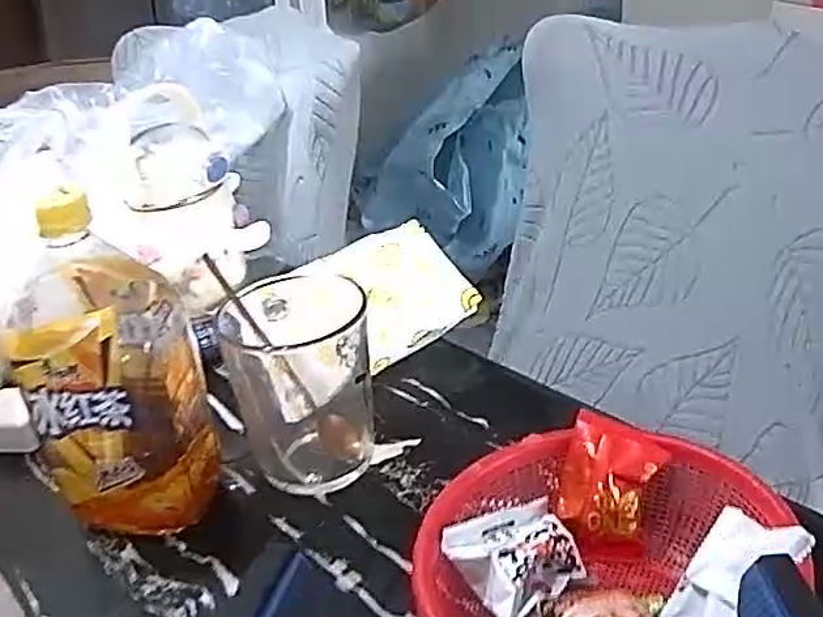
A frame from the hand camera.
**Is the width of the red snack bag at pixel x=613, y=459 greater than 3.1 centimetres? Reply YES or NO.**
YES.

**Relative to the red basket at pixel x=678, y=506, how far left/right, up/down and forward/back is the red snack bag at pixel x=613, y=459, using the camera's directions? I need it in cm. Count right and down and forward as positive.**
(-3.6, -2.7, -1.0)

